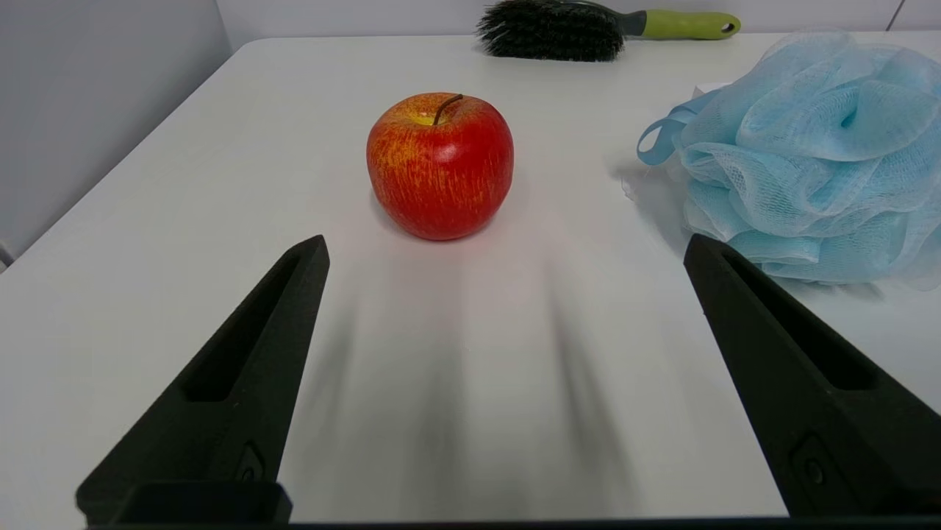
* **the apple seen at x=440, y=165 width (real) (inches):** 3
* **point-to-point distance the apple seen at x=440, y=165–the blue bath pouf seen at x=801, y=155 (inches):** 6
